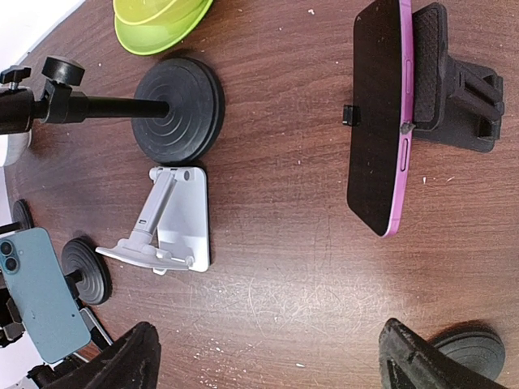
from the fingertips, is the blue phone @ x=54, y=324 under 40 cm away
yes
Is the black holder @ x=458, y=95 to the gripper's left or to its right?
right
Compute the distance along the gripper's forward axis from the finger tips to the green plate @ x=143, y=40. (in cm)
23.8 cm
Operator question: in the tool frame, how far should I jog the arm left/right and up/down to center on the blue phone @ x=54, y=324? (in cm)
22.6 cm to the left / 12.8 cm down
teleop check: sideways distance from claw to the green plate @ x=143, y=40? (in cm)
13.7 cm to the left
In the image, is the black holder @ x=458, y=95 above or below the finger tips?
above
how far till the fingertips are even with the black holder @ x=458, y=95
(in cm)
6.9 cm
